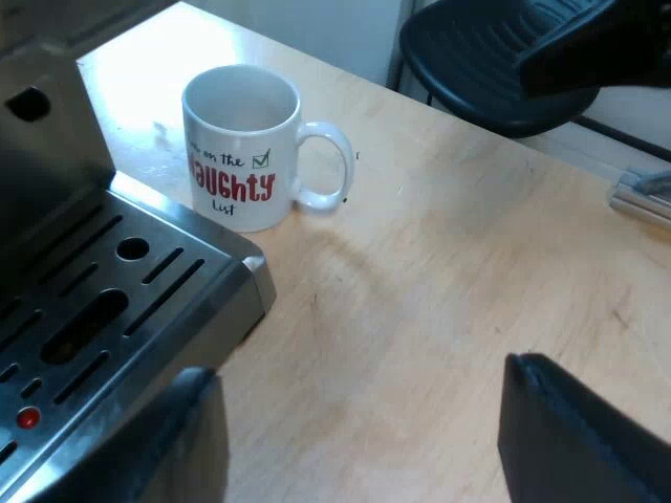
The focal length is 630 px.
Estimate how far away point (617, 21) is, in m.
0.284
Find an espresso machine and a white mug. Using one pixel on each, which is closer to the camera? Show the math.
Espresso machine: pixel (129, 296), depth ~ 36.1 cm
White mug: pixel (243, 180), depth ~ 43.8 cm
Comparison: 36.1 < 43.8
Answer: espresso machine
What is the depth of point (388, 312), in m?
0.447
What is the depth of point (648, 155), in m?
1.698
